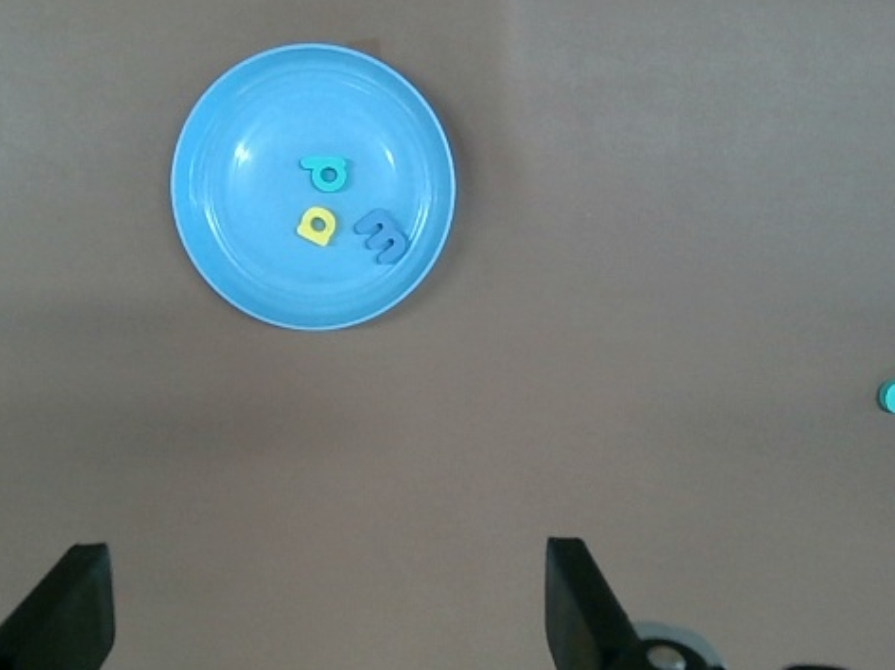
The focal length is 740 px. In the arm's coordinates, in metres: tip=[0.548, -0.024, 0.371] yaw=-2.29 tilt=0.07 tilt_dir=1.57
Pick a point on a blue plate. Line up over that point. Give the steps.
Blue plate: pixel (294, 103)
Spot straight below the gripper: (389, 299)
Offset right in the picture ≈ -0.066 m
Offset up in the picture ≈ 0.138 m
Picture right, in the arm's axes = (cos(yaw), sin(yaw)) = (cos(-2.29), sin(-2.29)) = (-0.659, -0.752)
Picture up, in the arm's axes = (-sin(yaw), cos(yaw)) = (0.752, -0.659)
Move = offset right · picture right + offset up · picture up = -0.066 · (-0.659, -0.752) + 0.138 · (0.752, -0.659) = (0.147, -0.041) m
New position = tip + move = (0.548, -0.024) + (0.147, -0.041) = (0.695, -0.065) m
Distance to move = √(0.147² + (-0.041)²) = 0.153 m
Lined up before moving (within 0.02 m)? 0.153 ≥ 0.02, so no
